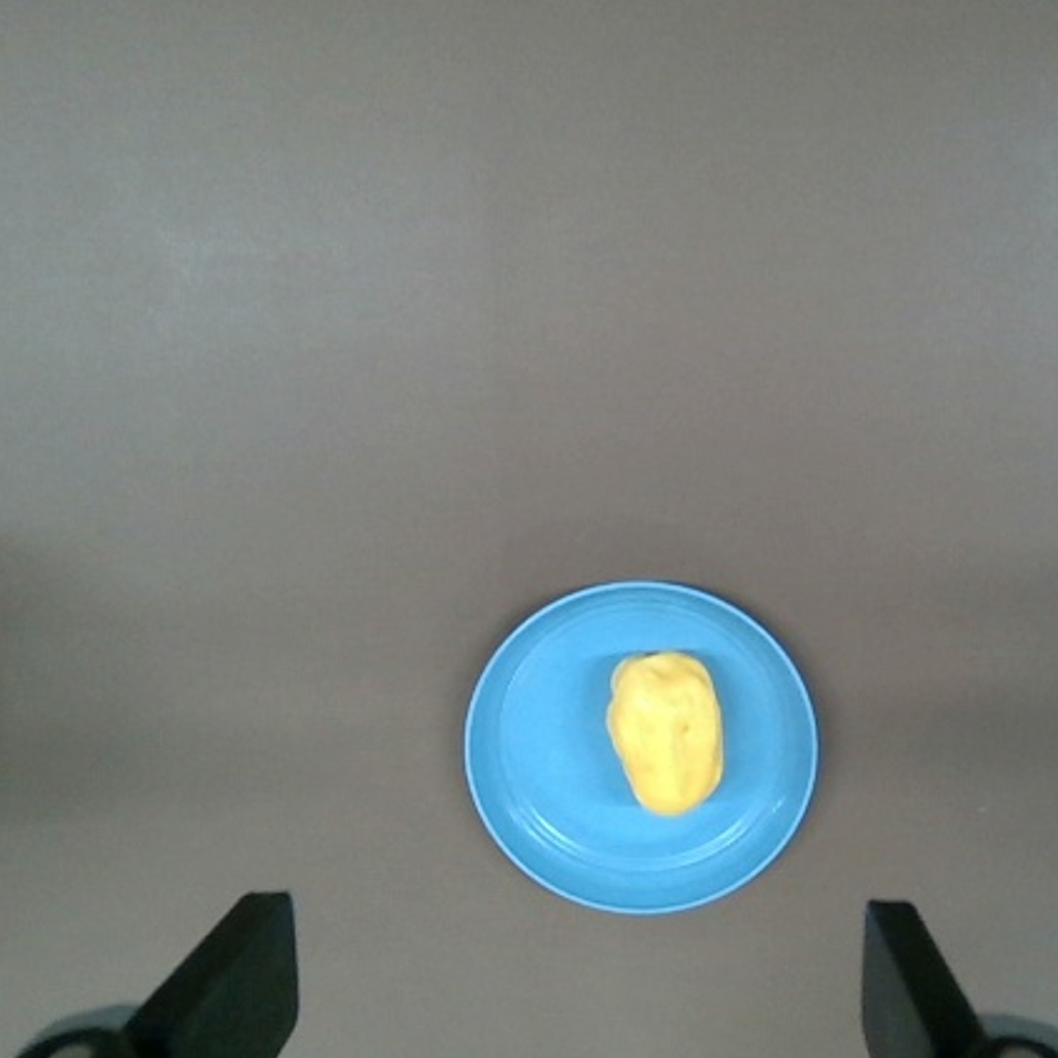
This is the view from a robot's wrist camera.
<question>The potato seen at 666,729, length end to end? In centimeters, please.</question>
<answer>8.8 cm.</answer>
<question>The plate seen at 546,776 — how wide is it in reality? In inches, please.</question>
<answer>7.9 in.</answer>
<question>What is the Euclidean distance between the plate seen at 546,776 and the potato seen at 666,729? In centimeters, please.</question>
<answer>9.8 cm.</answer>
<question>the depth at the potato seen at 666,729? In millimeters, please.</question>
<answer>504 mm.</answer>
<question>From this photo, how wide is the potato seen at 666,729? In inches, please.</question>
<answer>2.3 in.</answer>
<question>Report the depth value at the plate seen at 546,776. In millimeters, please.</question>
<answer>563 mm.</answer>
